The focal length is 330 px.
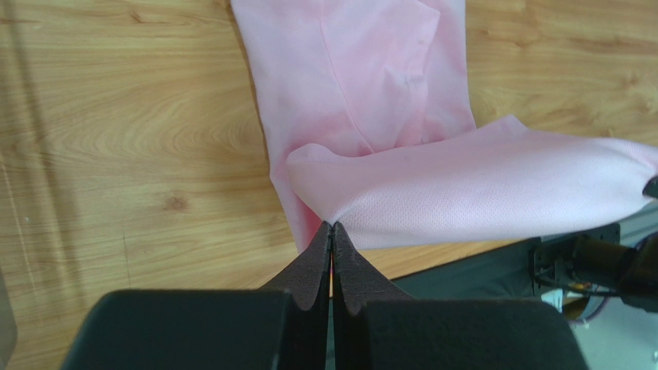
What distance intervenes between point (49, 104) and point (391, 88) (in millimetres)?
275

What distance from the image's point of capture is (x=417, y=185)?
0.168m

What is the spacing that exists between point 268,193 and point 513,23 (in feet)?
1.160

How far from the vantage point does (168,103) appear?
259 mm

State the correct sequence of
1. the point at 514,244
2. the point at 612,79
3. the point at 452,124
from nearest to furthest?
the point at 452,124 → the point at 514,244 → the point at 612,79

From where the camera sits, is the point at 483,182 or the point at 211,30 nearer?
the point at 483,182

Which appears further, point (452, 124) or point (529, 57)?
point (529, 57)

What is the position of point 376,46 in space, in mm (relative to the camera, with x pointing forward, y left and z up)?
(318, -41, 136)

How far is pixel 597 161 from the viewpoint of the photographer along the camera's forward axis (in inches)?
7.76

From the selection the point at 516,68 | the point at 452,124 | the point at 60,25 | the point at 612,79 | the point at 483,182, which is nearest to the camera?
the point at 483,182

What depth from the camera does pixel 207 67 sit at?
0.876ft

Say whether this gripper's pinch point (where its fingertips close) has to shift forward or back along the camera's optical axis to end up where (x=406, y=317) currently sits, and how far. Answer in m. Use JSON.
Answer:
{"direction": "back", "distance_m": 0.118}

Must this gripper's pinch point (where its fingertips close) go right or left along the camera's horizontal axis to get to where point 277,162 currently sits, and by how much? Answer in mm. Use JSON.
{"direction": "left", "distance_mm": 48}

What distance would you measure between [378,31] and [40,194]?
1.002 feet

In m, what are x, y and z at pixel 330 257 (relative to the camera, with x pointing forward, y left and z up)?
(0.104, 0.001, -0.022)

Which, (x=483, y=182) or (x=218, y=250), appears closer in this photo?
(x=483, y=182)

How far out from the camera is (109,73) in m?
0.241

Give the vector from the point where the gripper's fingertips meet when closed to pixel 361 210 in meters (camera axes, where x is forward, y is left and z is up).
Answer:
(0.006, -0.014, 0.009)

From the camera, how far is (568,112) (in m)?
0.452

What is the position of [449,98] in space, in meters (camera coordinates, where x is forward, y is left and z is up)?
(0.356, -0.124, 0.096)

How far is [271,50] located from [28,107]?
175mm

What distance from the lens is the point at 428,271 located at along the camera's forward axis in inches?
14.98

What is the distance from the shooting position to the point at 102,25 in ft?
0.775

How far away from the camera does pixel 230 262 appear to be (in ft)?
0.953

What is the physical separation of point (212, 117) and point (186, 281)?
0.453 ft

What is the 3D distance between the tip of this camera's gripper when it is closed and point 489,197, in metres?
0.086

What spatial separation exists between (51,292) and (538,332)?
0.314 metres
